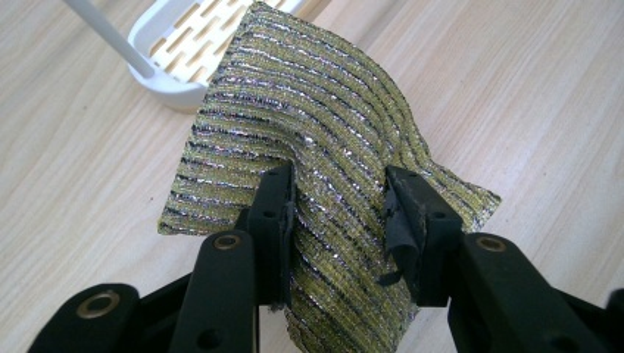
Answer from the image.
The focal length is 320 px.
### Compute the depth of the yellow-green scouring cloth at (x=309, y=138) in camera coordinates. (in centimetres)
10.3 centimetres

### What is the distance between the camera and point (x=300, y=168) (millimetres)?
103 millimetres

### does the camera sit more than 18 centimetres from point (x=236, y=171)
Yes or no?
no

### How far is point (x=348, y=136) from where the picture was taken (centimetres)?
10.6 centimetres

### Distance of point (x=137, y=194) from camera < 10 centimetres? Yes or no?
no

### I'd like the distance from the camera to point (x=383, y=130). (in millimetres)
114 millimetres

